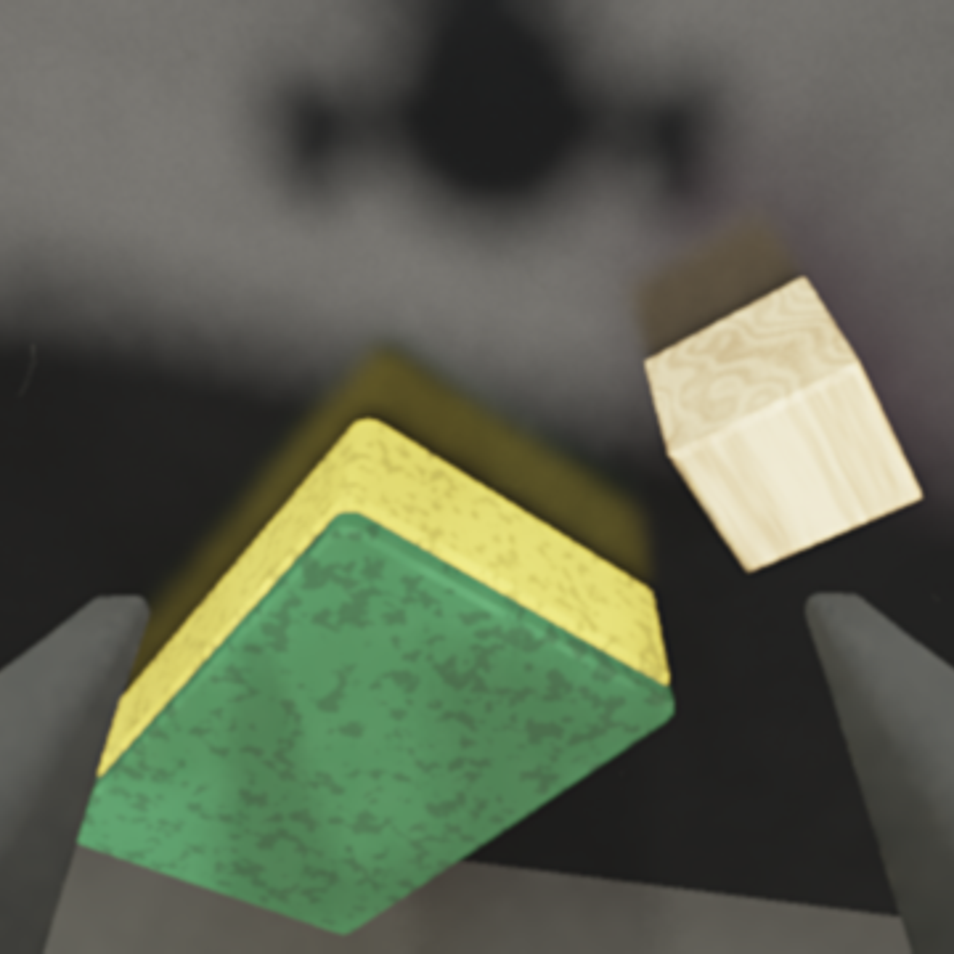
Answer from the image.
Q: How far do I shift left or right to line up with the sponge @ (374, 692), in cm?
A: Left: 1.9 centimetres.
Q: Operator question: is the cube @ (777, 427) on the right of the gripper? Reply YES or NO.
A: YES.
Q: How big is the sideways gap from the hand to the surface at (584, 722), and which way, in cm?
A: Right: 1.9 centimetres.
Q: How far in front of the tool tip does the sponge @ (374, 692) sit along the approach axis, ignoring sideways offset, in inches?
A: 1.3 inches.
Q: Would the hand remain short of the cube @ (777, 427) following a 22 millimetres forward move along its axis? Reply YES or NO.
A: YES.
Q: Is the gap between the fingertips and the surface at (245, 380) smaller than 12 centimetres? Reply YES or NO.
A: YES.
